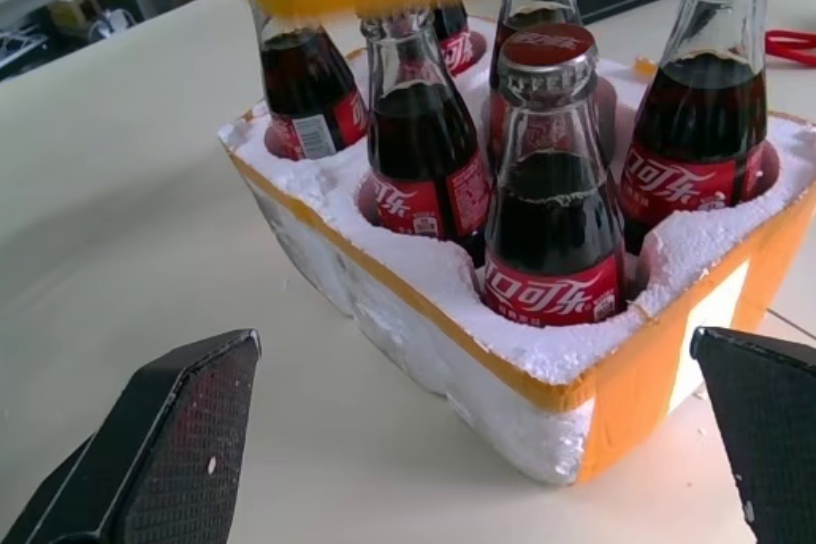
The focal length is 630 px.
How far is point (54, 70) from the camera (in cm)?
73.8
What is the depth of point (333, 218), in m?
0.282
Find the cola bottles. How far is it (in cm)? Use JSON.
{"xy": [550, 206], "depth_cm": 19.3}
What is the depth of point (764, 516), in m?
0.083
